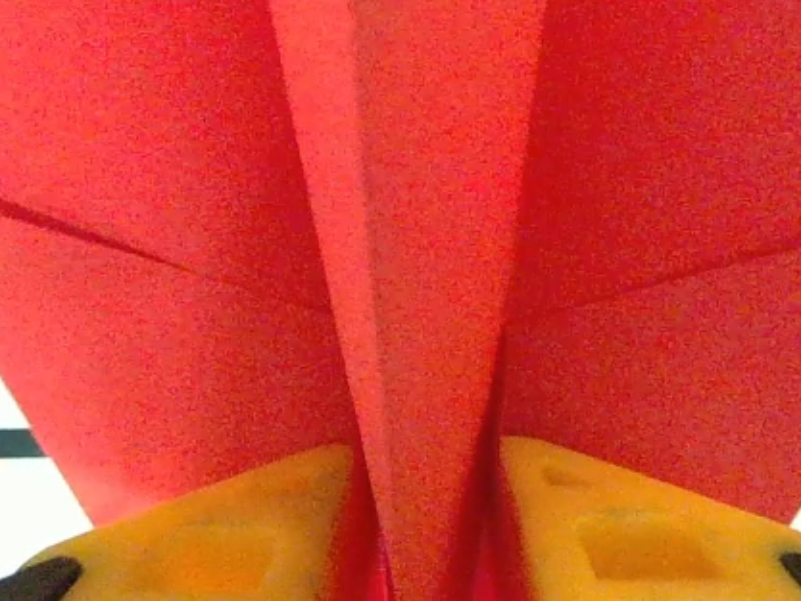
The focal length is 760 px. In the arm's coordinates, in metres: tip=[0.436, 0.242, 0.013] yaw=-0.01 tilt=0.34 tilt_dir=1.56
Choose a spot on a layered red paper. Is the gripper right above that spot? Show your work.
Layered red paper: at (619, 179)
Spot straight below the gripper: (423, 481)
Gap right in the image ≈ 0.022 m
Gap up in the image ≈ 0.038 m
Image right, in the arm's axes = (cos(yaw), sin(yaw)) = (cos(-0.01), sin(-0.01)) = (1.000, -0.010)
Image up, in the arm's axes = (-sin(yaw), cos(yaw)) = (0.010, 1.000)
Move = gap right × image right + gap up × image up = 0.022 × (1.000, -0.010) + 0.038 × (0.010, 1.000) = (0.022, 0.038) m
New position = tip + move = (0.436, 0.242) + (0.022, 0.038) = (0.458, 0.280) m
Length of the move = √(0.022² + 0.038²) = 0.044 m
Lined up (within 0.02 m)? 0.044 ≥ 0.02, so no
